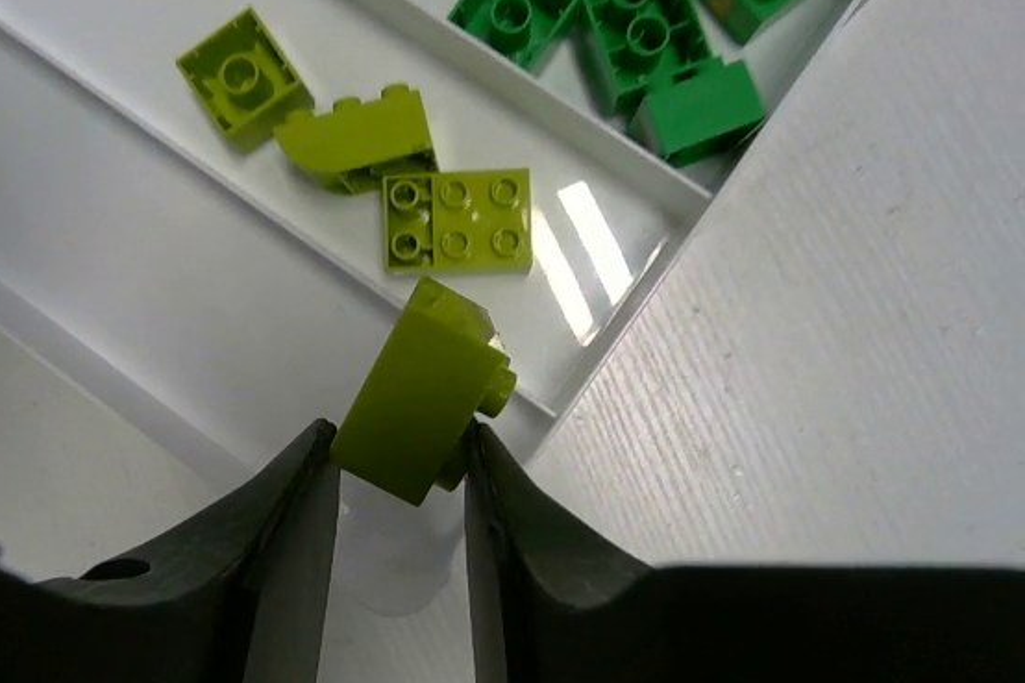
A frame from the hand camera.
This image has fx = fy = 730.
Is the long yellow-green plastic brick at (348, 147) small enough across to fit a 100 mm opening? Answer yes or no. yes
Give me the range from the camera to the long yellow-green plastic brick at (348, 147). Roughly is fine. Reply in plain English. Along the camera's viewing axis, the long yellow-green plastic brick at (348, 147) is 22 cm out.
